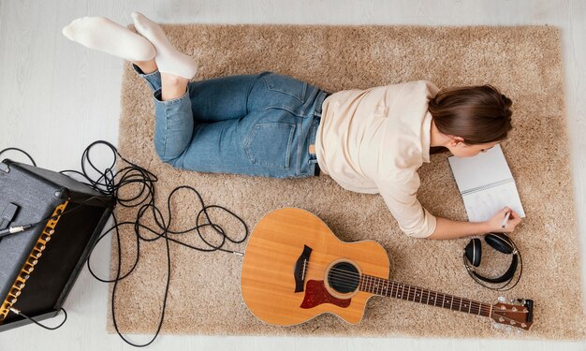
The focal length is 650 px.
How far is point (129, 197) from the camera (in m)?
2.309
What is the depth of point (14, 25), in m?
2.401
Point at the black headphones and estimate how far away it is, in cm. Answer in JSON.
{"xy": [498, 246], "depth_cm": 219.4}
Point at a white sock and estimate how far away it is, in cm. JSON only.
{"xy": [109, 38], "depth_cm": 191.8}
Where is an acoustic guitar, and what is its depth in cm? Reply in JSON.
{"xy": [334, 275], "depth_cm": 213.7}
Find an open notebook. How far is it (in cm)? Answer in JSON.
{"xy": [486, 184], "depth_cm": 227.1}
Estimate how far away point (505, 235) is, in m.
2.236
